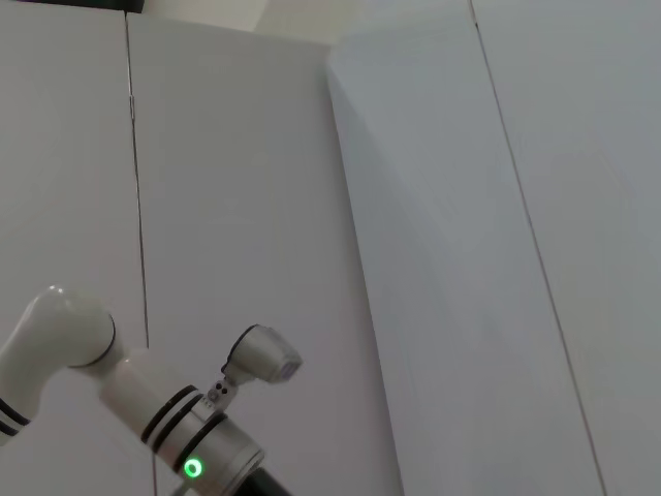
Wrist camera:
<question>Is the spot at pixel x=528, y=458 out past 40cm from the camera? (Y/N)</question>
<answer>Y.</answer>
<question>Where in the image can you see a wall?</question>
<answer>x=434, y=208</answer>
